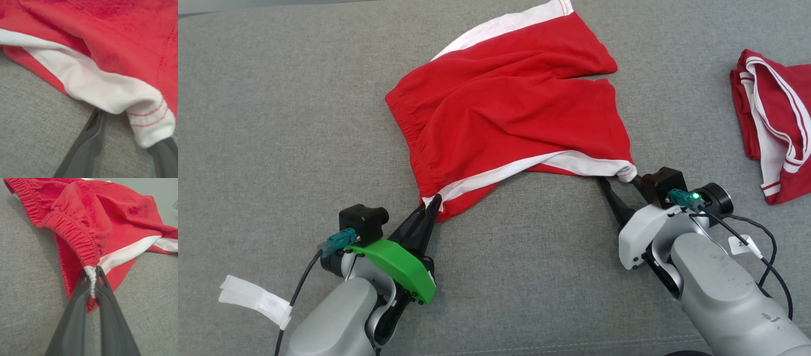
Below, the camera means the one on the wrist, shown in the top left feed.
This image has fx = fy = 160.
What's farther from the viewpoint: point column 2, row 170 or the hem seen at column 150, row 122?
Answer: Point column 2, row 170
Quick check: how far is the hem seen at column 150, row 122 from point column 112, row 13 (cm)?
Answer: Approximately 10.9 centimetres
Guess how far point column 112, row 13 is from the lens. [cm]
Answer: Approximately 14.4 centimetres
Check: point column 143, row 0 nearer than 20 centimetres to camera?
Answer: Yes
